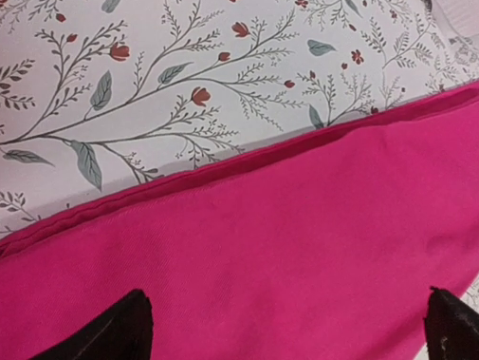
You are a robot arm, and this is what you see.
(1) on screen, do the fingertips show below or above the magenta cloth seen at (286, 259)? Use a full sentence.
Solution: In the image, the fingertips are below the magenta cloth seen at (286, 259).
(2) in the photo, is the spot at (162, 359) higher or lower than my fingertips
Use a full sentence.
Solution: The spot at (162, 359) is lower in the photo.
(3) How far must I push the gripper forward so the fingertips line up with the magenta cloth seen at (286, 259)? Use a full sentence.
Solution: In the gripper's forward direction, the gap from the tips to the magenta cloth seen at (286, 259) measures 11.1 centimeters.
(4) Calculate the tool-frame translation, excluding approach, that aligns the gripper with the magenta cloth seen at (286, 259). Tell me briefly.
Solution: You'd move 0.1 centimeters left and 8.8 centimeters down.
